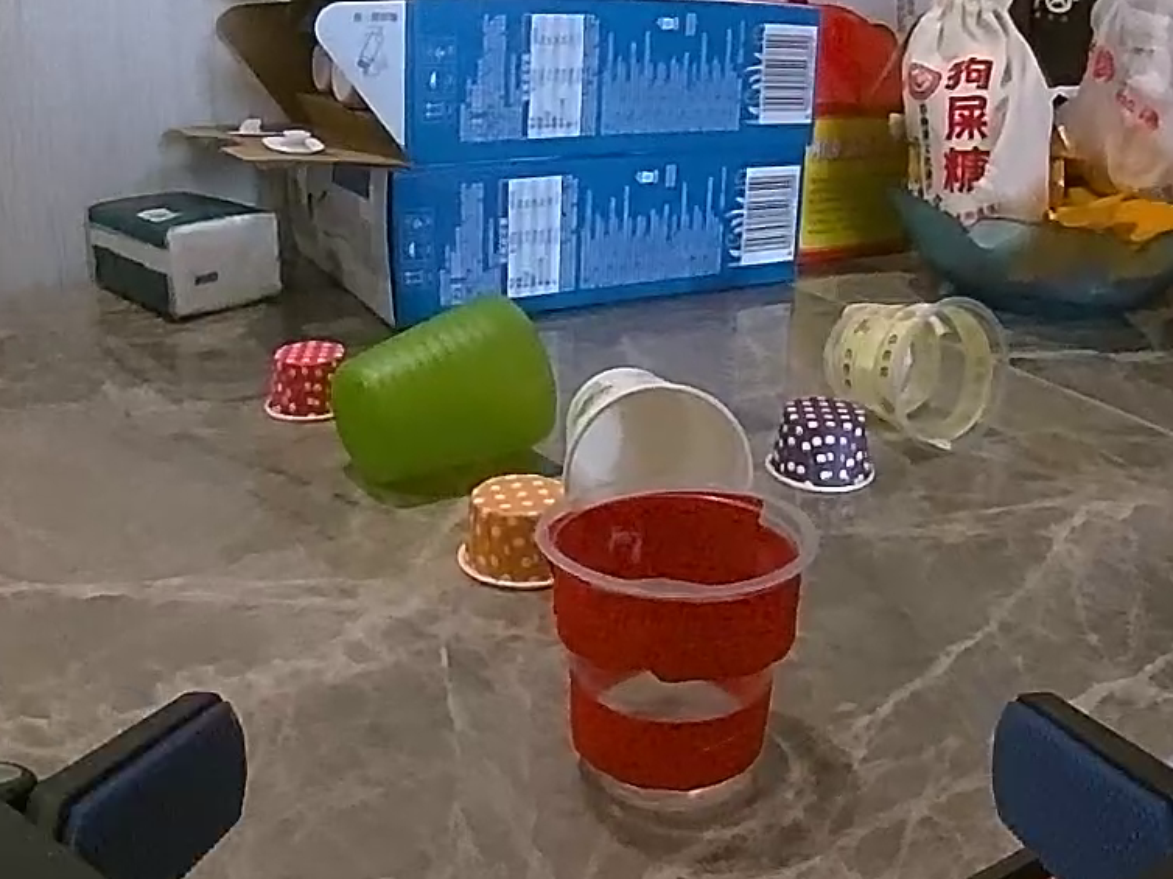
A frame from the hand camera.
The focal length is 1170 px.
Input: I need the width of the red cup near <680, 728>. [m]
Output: 0.060m wide.
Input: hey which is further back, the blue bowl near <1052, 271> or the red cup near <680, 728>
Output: I think the blue bowl.
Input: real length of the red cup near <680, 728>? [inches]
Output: It comes to about 3.4in.
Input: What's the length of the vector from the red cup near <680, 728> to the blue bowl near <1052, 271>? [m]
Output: Straight line: 0.527m.
